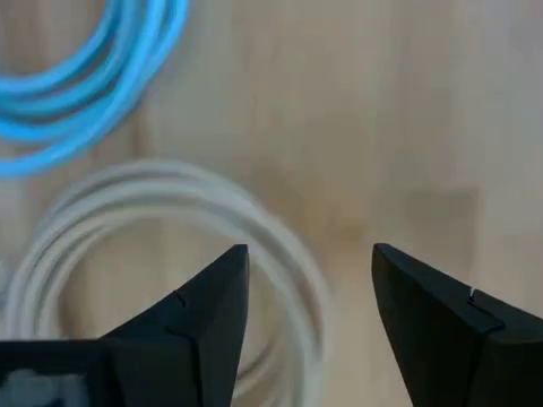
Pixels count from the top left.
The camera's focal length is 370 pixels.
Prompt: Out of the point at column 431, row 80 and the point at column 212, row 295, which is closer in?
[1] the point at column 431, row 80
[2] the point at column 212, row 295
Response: [2] the point at column 212, row 295

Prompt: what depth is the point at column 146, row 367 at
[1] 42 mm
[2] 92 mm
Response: [1] 42 mm

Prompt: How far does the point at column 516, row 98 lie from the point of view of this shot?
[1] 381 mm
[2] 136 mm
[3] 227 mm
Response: [2] 136 mm

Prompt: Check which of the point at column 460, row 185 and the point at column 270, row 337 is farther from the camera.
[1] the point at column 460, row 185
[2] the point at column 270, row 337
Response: [2] the point at column 270, row 337

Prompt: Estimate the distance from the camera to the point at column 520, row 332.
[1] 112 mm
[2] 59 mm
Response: [2] 59 mm

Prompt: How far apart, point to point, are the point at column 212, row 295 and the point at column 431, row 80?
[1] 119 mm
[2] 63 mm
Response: [1] 119 mm

